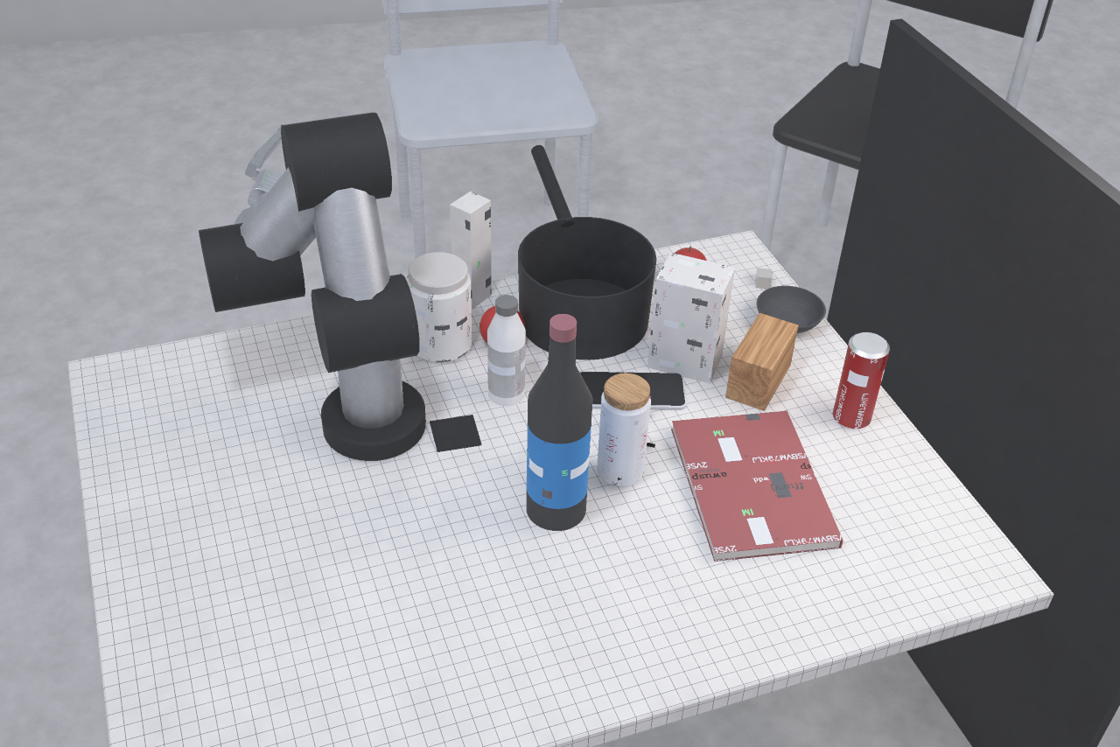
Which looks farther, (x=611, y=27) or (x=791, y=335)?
(x=611, y=27)

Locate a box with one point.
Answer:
(473, 241)

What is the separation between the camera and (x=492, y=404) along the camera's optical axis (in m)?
1.740

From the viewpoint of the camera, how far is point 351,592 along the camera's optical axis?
148.5 cm

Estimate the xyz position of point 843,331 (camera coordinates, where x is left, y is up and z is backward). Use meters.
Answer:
(-0.506, 0.074, -2.251)

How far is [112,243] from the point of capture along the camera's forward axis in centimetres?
315.5

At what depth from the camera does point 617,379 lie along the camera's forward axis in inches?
61.47

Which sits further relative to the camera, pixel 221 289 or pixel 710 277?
pixel 710 277

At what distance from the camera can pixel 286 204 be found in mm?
1530

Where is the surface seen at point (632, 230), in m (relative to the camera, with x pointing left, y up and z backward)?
(-0.107, 0.212, -1.870)

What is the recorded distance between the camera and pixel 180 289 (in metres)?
3.019

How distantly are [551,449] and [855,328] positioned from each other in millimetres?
920

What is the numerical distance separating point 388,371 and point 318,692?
0.416 m

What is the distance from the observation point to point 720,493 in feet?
5.255

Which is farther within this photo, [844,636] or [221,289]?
[221,289]

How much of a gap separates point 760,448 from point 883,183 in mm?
602

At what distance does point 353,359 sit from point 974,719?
1.246 m

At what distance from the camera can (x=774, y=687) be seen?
4.670 feet
